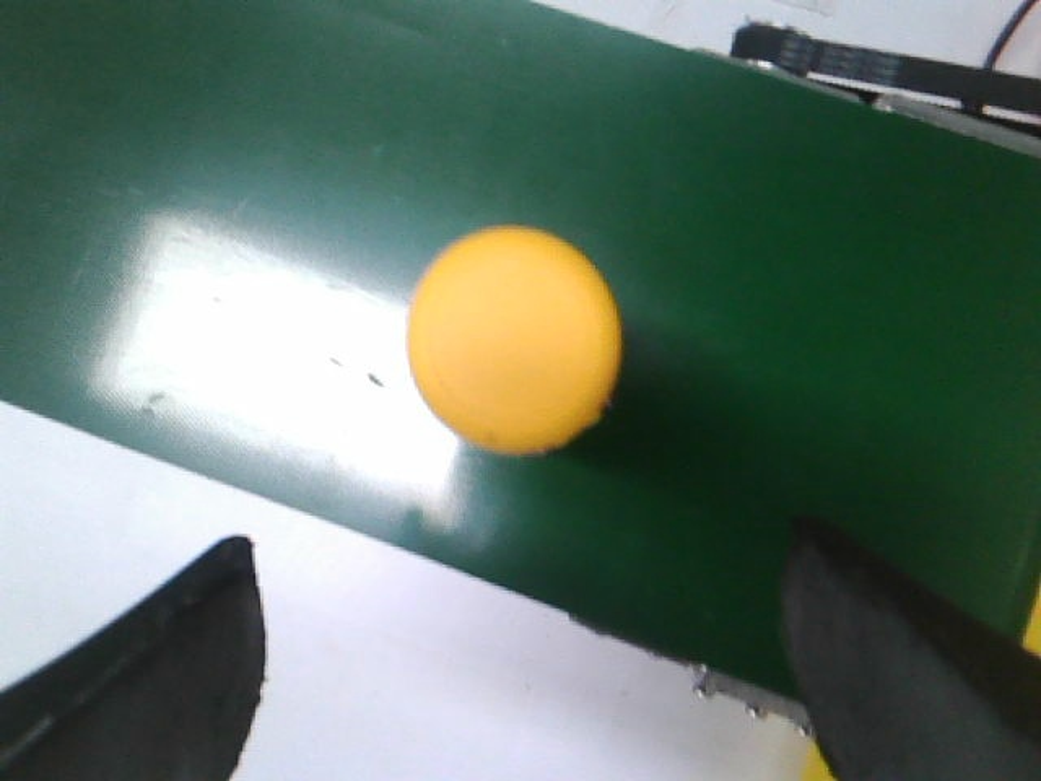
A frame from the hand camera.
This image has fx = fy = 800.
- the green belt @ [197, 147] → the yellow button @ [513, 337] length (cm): 14.0
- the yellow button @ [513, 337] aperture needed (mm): 33
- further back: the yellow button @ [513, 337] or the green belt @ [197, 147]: green belt
